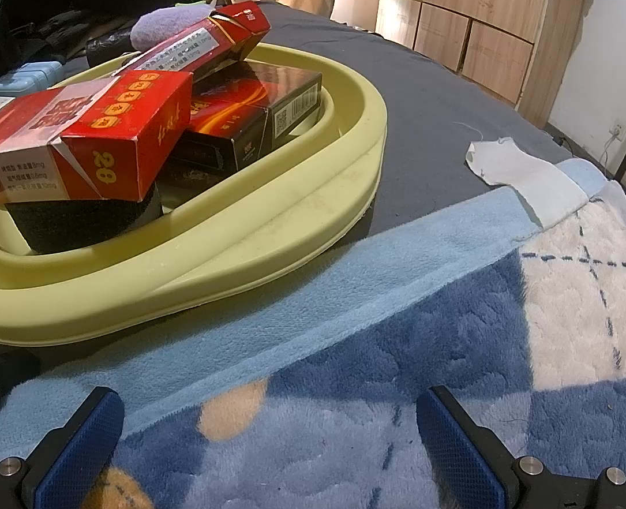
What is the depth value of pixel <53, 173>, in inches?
3 in.
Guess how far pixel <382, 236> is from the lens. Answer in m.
0.15 m.
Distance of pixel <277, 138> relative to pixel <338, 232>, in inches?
3 in.
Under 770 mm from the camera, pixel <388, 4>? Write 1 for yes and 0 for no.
0
